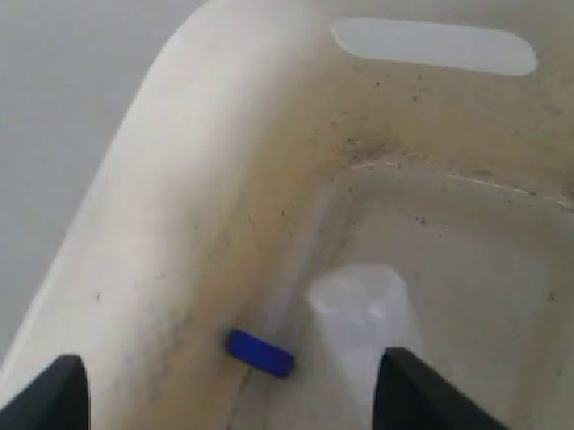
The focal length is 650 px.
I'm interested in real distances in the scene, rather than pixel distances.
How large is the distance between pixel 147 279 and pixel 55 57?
0.995 ft

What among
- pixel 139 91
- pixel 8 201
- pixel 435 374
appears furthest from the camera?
pixel 8 201

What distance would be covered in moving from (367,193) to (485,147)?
6.8 cm

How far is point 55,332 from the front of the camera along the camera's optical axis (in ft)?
0.795

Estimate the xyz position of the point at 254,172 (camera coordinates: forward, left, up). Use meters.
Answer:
(0.311, 0.016, 0.020)

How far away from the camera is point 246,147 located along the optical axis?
0.298 metres

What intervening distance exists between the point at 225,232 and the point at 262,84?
0.240 ft

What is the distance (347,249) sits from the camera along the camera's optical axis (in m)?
0.340

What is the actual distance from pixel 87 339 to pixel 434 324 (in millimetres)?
159

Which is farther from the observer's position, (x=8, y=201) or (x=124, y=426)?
(x=8, y=201)

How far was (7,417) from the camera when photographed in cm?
8.7

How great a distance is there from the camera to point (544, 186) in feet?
1.009

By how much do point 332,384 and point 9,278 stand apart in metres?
0.250

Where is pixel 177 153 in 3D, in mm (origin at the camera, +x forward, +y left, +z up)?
(267, 45, 26)

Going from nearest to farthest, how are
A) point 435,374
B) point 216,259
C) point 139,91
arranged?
point 435,374 → point 139,91 → point 216,259

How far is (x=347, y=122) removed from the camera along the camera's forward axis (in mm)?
324

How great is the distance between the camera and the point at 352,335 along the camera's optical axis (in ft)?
1.056

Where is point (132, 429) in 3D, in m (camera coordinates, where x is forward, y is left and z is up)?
(0.286, 0.070, -0.096)

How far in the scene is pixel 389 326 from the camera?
317 millimetres

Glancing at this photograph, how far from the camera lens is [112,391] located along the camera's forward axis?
0.889 ft

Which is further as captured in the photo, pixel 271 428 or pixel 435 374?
pixel 271 428

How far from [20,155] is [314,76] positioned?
0.949ft

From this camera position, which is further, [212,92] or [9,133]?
[9,133]
